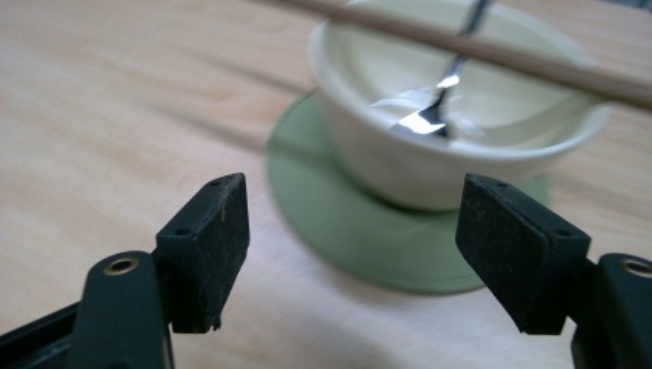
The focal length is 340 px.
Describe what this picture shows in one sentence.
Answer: A cream bowl with a shiny metal utensil in it sits on a round green mat or saucer on a light wooden surface, with a thin brown stick across the top of the view and two black gripper fingers in front.
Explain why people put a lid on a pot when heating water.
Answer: A lid keeps heat and steam in, so the water boils sooner.
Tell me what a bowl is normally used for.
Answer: It is normally used for holding food, such as soup or cereal.
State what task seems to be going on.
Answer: The gripper seems to be approaching tableware on a table, perhaps to pick something up, though the exact task isn't clear.
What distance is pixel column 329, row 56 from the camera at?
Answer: 6.1 inches
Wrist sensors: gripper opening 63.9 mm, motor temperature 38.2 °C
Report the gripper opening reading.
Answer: The gripper opening is 63.9 mm.
